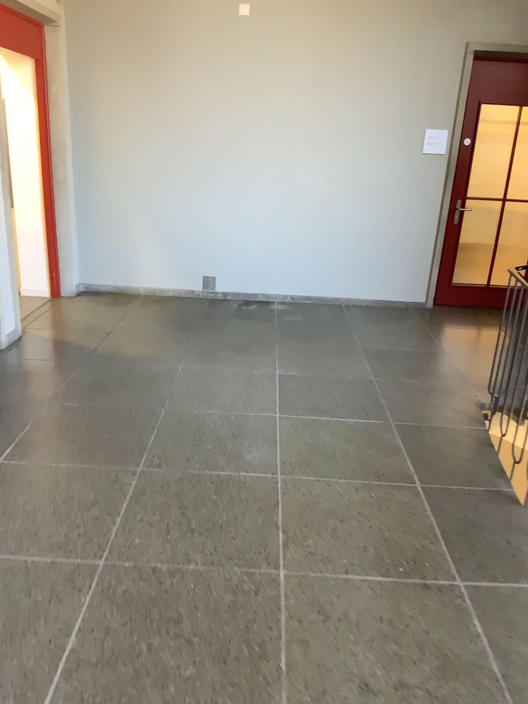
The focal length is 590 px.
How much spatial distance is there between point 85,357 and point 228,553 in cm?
230

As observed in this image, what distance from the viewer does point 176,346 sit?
4.52 metres

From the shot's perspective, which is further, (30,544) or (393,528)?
(393,528)

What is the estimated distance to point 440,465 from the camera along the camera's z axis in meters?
3.06

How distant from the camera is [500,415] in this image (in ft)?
11.1

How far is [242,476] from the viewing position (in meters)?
2.85

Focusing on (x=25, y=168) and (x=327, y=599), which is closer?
(x=327, y=599)

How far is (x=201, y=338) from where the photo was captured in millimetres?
4727

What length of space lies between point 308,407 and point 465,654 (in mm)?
1874

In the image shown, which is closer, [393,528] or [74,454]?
[393,528]

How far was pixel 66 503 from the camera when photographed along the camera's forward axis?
255 cm

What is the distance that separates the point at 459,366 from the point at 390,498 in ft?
6.62

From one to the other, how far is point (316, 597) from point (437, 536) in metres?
0.67

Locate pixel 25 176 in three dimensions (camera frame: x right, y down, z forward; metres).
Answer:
(-1.89, -1.34, 4.66)

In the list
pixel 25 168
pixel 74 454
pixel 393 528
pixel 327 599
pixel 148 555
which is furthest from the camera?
pixel 25 168

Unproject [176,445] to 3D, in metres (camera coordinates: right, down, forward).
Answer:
(-0.46, 0.54, 3.10)

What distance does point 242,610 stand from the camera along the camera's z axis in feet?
6.70

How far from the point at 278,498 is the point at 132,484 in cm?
68

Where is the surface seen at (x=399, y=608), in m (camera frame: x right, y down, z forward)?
(0.49, 0.94, 2.10)

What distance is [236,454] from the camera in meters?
3.05

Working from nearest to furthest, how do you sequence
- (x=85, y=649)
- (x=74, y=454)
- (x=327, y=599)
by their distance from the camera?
(x=85, y=649) < (x=327, y=599) < (x=74, y=454)

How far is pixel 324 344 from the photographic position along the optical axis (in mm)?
4762

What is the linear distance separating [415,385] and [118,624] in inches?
106
